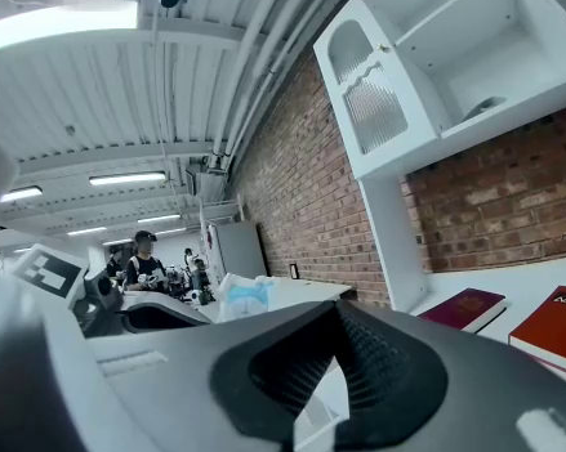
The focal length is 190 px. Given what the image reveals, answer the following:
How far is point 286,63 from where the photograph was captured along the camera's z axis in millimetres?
1310

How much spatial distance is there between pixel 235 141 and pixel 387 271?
2.25 m

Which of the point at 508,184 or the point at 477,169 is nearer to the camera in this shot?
the point at 508,184

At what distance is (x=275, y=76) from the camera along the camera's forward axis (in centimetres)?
143.0

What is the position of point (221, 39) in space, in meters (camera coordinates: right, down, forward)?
(-0.553, -1.325, 1.095)

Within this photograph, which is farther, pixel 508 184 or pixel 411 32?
pixel 508 184

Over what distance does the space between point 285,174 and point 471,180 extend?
1388mm

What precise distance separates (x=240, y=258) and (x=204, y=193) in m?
2.30

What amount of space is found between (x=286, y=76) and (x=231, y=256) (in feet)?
6.36

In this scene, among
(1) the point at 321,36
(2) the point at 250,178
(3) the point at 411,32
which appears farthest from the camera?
(2) the point at 250,178

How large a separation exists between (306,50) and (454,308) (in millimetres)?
1736

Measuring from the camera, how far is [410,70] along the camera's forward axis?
34.9cm

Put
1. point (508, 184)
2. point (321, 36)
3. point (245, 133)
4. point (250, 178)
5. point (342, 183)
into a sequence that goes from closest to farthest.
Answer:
point (508, 184) → point (321, 36) → point (342, 183) → point (245, 133) → point (250, 178)

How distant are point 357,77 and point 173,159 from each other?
330.8 cm

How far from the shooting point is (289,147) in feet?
5.01

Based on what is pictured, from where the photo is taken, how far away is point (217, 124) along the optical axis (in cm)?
246.0

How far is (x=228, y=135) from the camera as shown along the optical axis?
2371 mm

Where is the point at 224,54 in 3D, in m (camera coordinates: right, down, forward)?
(-0.625, -1.499, 1.422)

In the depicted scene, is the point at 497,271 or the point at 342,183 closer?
the point at 497,271

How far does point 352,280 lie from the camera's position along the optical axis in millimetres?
1148

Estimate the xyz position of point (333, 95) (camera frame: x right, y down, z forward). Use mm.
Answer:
(157, -463, 587)

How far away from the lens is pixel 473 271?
0.46 meters

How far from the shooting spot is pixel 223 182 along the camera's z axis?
12.147 feet
